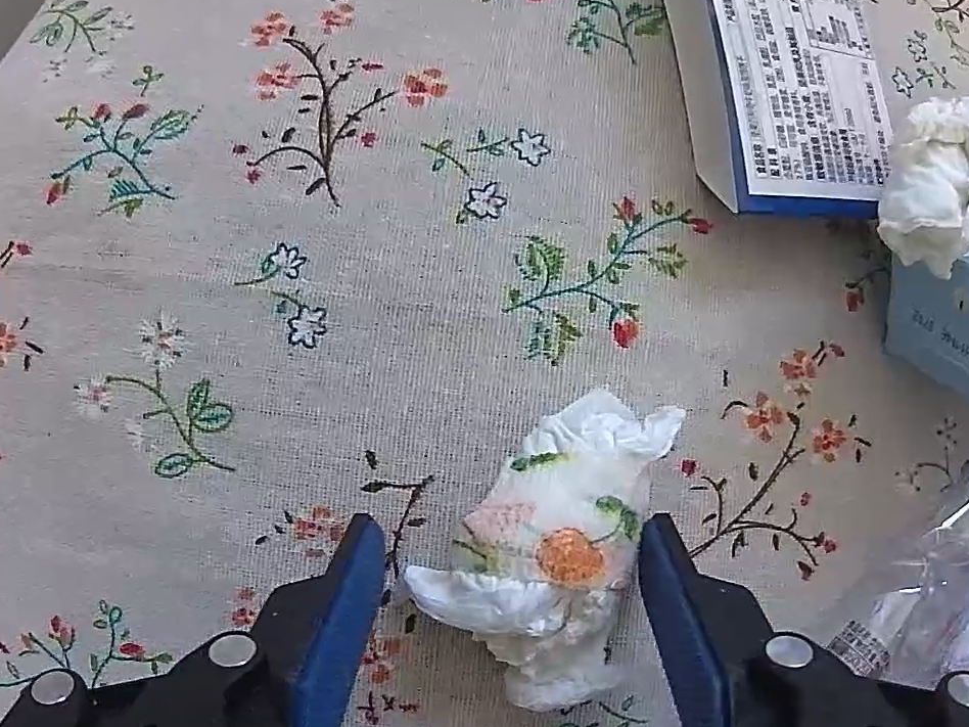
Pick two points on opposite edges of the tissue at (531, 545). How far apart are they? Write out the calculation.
Actual size ≈ 4.9 cm
Endpoints: (502, 663), (565, 407)
Size in the image = √((565 - 502)² + (663 - 407)²) = 264 px
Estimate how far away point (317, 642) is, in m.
0.080
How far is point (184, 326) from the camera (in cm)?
12.3
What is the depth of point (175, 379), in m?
0.121
